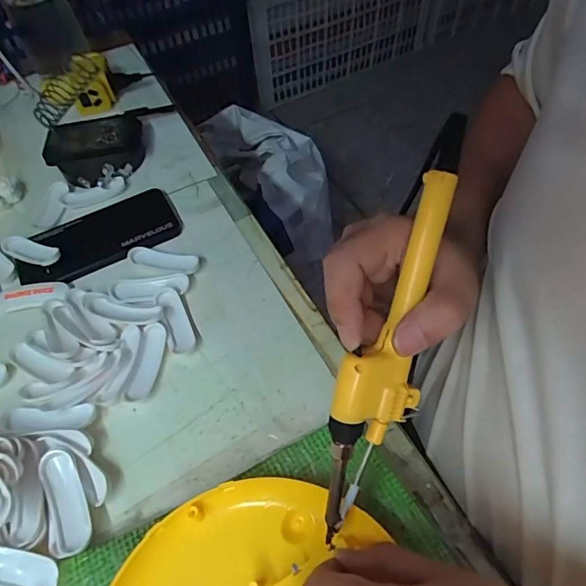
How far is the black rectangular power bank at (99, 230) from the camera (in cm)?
46.1
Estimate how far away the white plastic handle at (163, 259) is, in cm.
43.4
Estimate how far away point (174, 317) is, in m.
0.395
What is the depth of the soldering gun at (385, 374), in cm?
24.4
